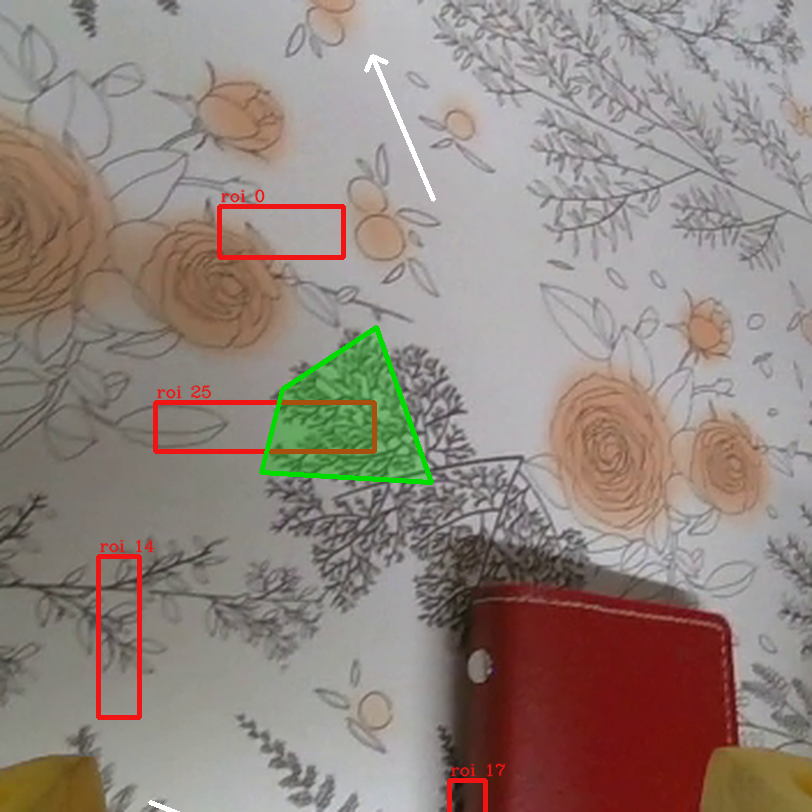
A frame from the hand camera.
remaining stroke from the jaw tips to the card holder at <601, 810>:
2.4 inches.
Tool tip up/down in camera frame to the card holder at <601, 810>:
Down.
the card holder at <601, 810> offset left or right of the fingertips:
Right: 1.6 inches.
